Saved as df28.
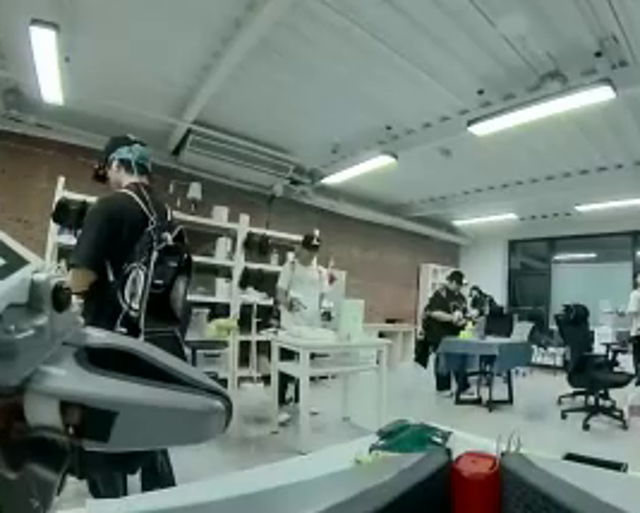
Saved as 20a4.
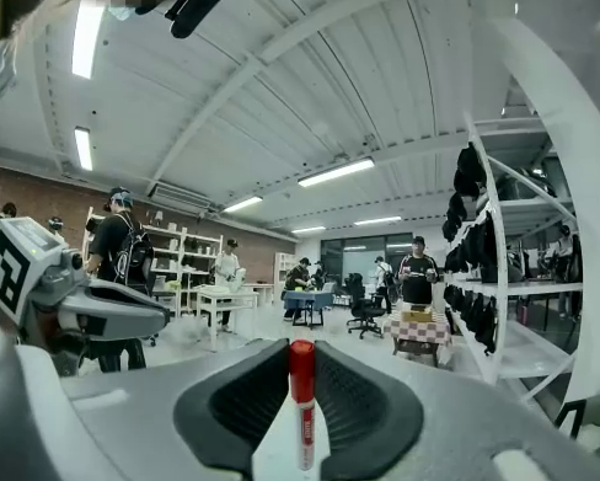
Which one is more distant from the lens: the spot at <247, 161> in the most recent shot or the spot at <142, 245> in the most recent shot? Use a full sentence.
When the spot at <247, 161> in the most recent shot and the spot at <142, 245> in the most recent shot are compared by camera distance, the farther is the spot at <247, 161> in the most recent shot.

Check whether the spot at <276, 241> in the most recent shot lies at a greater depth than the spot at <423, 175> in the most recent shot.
yes

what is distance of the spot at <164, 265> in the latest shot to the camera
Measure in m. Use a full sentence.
The camera's distance to the spot at <164, 265> in the latest shot comes out to 3.43 m.

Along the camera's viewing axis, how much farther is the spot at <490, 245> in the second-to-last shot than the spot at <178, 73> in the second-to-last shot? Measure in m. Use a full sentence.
Compared with the spot at <178, 73> in the second-to-last shot, the spot at <490, 245> in the second-to-last shot is farther from the lens by 1.52 m.

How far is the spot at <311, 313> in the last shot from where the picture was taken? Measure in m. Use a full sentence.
The z-distance from the camera to the spot at <311, 313> in the last shot is 3.48 m.

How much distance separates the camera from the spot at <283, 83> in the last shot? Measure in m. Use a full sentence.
From the lens, the spot at <283, 83> in the last shot is about 1.54 m away.

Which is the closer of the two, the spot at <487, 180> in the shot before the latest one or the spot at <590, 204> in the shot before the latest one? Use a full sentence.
Out of the spot at <487, 180> in the shot before the latest one and the spot at <590, 204> in the shot before the latest one, closest to the camera is the spot at <590, 204> in the shot before the latest one.

